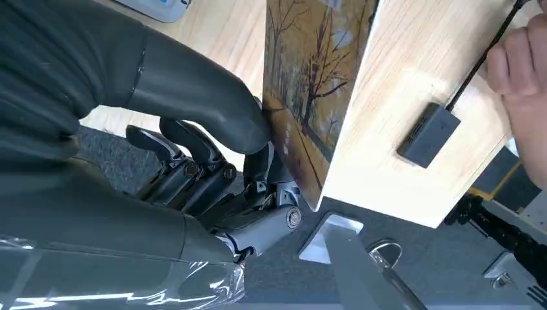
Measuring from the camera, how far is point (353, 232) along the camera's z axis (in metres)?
1.55

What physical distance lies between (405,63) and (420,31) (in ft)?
0.10

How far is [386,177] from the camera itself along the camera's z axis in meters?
0.35

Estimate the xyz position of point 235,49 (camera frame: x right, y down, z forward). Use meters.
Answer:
(-0.030, -0.083, 0.215)

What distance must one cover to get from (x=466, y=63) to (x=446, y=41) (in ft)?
0.15

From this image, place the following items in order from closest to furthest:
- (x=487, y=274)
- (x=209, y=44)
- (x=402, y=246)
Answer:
(x=209, y=44) → (x=402, y=246) → (x=487, y=274)

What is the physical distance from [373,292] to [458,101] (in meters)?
1.08

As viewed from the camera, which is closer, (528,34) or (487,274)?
(528,34)

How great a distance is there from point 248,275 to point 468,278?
7.591ft

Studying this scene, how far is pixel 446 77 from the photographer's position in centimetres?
30.8

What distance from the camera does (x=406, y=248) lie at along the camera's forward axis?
76.40 inches

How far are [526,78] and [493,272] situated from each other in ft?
11.01

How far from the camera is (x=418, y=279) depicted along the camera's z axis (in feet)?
7.29

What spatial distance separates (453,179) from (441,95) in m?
0.15

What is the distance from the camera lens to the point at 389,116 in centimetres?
30.6

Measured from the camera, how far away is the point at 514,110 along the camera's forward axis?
33.2cm

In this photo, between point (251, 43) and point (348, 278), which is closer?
point (251, 43)

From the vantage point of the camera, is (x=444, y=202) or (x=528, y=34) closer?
(x=528, y=34)

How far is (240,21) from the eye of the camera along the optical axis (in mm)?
206

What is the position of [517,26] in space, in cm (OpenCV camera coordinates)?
(27.3, -14.6, 31.1)

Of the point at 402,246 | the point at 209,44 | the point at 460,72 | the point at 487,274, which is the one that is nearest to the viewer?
the point at 209,44

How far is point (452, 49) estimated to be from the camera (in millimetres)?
292

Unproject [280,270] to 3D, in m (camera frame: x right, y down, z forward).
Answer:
(0.040, 0.644, 1.575)
